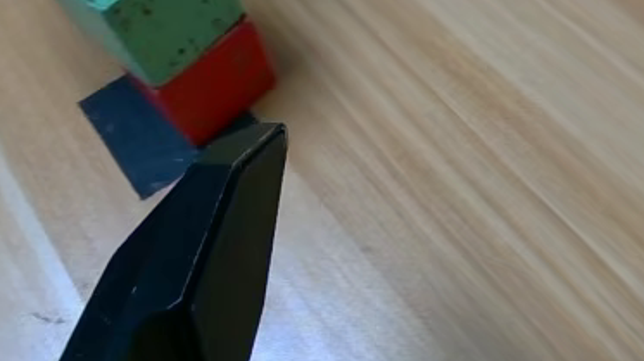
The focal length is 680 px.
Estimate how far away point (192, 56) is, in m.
0.21
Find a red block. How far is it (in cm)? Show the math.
Pixel: (208, 95)
Edges: (164, 113), (266, 58)
Span in pixels = sqrt((266 - 164)^2 + (113 - 58)^2) = 116 px
Real span ≈ 4.1 cm
Depth = focal length * real span / span in pixels = 680 * 4.1 / 116 = 24.0 cm
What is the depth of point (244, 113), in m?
0.25
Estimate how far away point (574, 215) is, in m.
0.23
